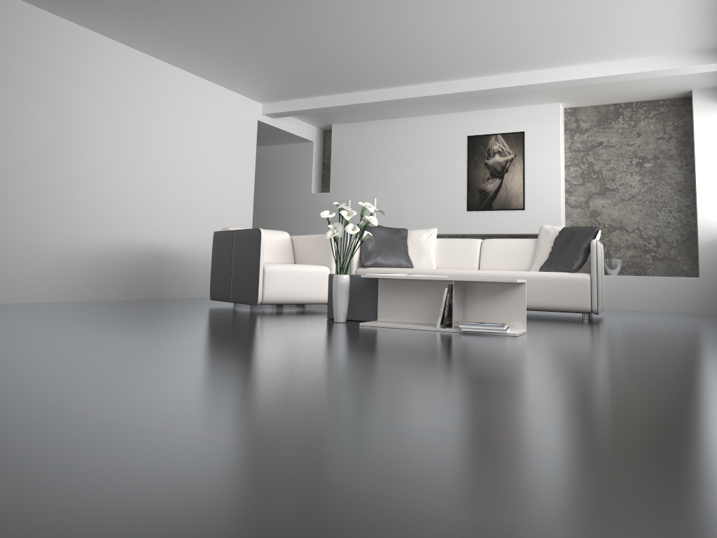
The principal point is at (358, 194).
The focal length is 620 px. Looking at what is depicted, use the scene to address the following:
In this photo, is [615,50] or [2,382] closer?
[2,382]

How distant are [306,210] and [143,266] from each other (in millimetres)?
3292

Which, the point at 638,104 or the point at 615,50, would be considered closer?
the point at 615,50

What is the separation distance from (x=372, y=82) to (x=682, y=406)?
19.0ft

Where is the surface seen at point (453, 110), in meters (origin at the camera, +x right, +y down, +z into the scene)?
(1.26, -1.12, 8.16)

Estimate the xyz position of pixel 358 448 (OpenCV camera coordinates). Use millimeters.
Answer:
(-1, 473, 1150)

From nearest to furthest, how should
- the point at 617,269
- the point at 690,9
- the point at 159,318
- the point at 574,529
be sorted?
the point at 574,529, the point at 159,318, the point at 690,9, the point at 617,269

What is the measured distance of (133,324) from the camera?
347 centimetres

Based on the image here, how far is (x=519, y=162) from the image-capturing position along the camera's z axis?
7799mm

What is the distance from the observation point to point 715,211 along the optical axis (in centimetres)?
675

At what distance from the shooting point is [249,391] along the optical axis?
5.46ft

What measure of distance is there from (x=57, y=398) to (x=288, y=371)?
0.72 m

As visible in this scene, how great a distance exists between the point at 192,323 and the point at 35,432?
252 cm

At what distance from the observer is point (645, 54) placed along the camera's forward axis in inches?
234

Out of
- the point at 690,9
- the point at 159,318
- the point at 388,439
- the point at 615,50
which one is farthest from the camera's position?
the point at 615,50

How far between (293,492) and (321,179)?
856 centimetres

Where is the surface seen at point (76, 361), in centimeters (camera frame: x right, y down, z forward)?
(-96, 57, 210)

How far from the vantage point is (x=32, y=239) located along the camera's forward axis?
517 cm

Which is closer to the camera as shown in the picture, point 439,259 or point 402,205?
point 439,259

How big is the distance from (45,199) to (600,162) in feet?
20.2

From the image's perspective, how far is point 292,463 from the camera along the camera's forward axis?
1.05 metres

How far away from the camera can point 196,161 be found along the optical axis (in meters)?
6.97

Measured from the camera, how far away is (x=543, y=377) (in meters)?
2.05
